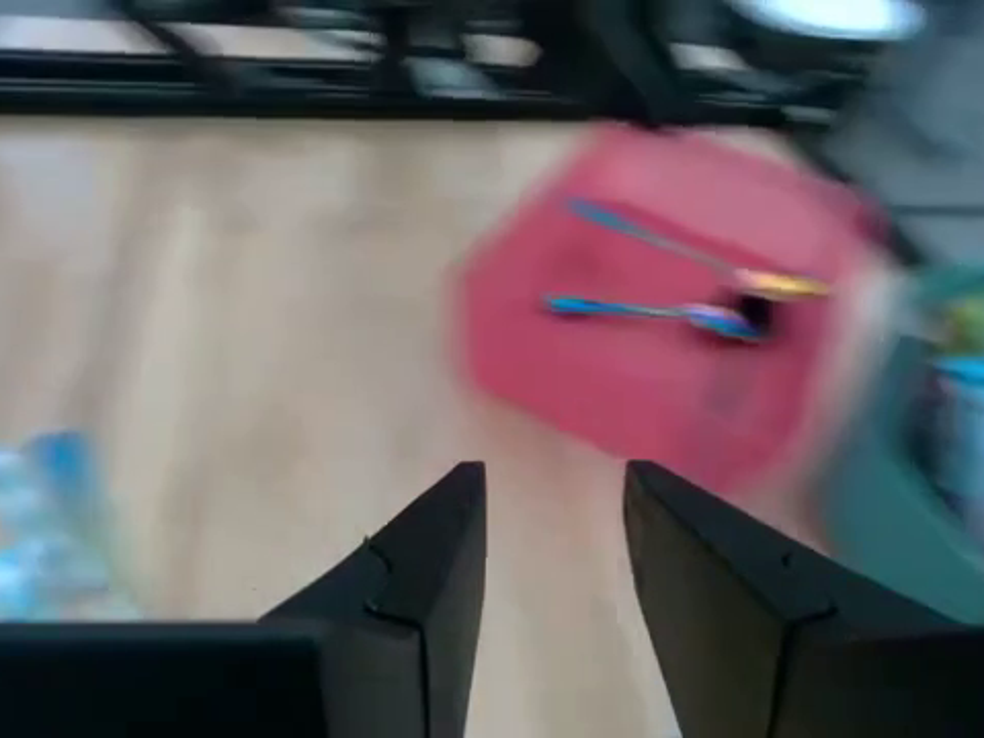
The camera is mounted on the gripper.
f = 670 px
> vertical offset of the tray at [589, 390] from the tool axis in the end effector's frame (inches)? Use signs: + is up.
-2.7
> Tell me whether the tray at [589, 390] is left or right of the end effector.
right
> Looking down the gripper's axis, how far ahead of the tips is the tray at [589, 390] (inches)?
8.1
